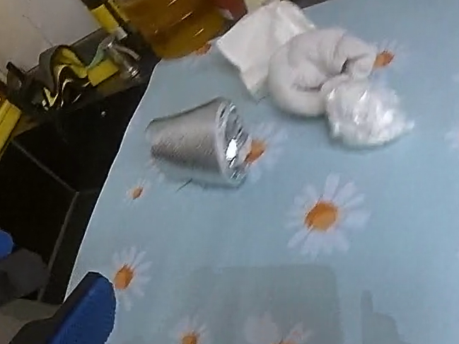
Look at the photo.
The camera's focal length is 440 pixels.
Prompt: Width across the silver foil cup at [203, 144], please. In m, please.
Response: 0.08 m

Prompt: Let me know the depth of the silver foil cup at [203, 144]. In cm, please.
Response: 32 cm

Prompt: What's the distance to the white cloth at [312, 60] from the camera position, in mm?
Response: 328 mm

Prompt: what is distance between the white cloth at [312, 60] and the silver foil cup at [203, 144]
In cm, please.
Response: 11 cm

